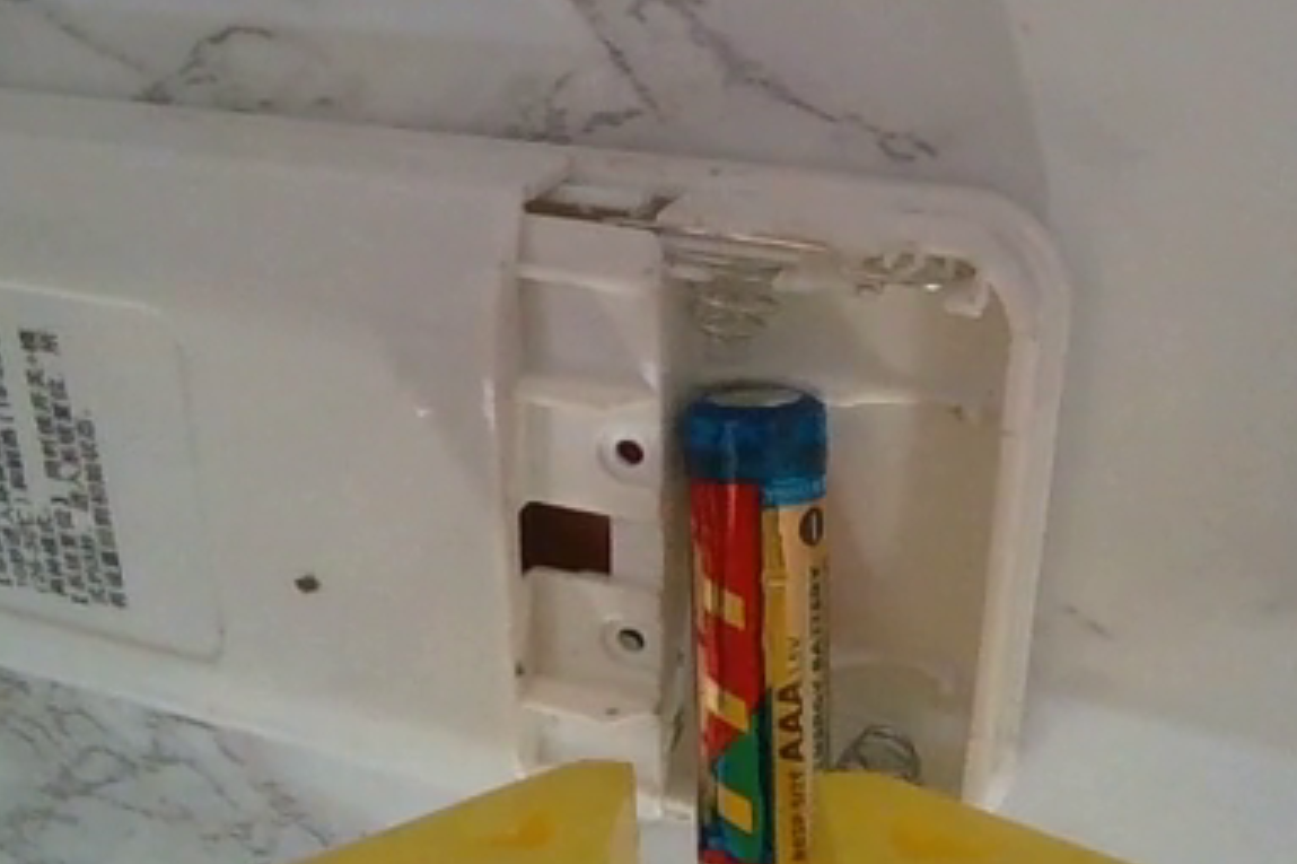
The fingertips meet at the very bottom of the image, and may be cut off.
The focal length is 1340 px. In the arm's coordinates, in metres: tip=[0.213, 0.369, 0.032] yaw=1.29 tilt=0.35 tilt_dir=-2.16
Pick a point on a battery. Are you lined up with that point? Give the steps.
Battery: at (753, 648)
Going straight down, the gripper lands at: (747, 793)
Error right in the picture ≈ 0.000 m
Error up in the picture ≈ 0.012 m
Picture right, in the arm's axes = (cos(yaw), sin(yaw)) = (cos(1.29), sin(1.29)) = (0.277, 0.961)
Picture up, in the arm's axes = (-sin(yaw), cos(yaw)) = (-0.961, 0.277)
Move = error right · picture right + error up · picture up = 0.000 · (0.277, 0.961) + 0.012 · (-0.961, 0.277) = (-0.012, 0.003) m
Goal = tip + move = (0.213, 0.369) + (-0.012, 0.003) = (0.201, 0.372) m
Distance to move = √((-0.012)² + 0.003²) = 0.012 m
Lined up (within 0.02 m)? 0.012 < 0.02, so yes
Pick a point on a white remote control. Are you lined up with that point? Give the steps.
White remote control: at (211, 428)
Going straight down, the gripper lands at: (747, 793)
Error right in the picture ≈ -0.042 m
Error up in the picture ≈ 0.024 m
Picture right, in the arm's axes = (cos(yaw), sin(yaw)) = (cos(1.29), sin(1.29)) = (0.277, 0.961)
Picture up, in the arm's axes = (-sin(yaw), cos(yaw)) = (-0.961, 0.277)
Move = error right · picture right + error up · picture up = -0.042 · (0.277, 0.961) + 0.024 · (-0.961, 0.277) = (-0.035, -0.034) m
Goal = tip + move = (0.213, 0.369) + (-0.035, -0.034) = (0.178, 0.335) m
Distance to move = √((-0.035)² + (-0.034)²) = 0.049 m
Lined up (within 0.02 m)? 0.049 ≥ 0.02, so no
